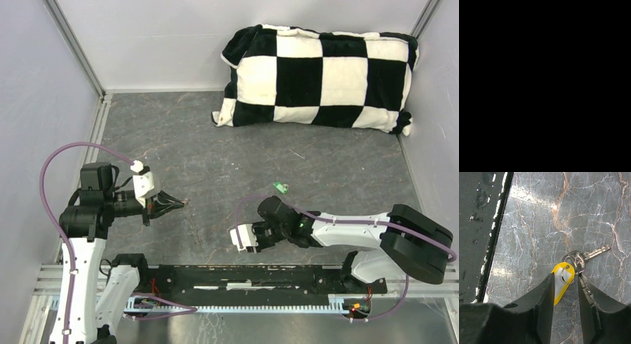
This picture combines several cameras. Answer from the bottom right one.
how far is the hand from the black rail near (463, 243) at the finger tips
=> 3.8 in in a straight line.
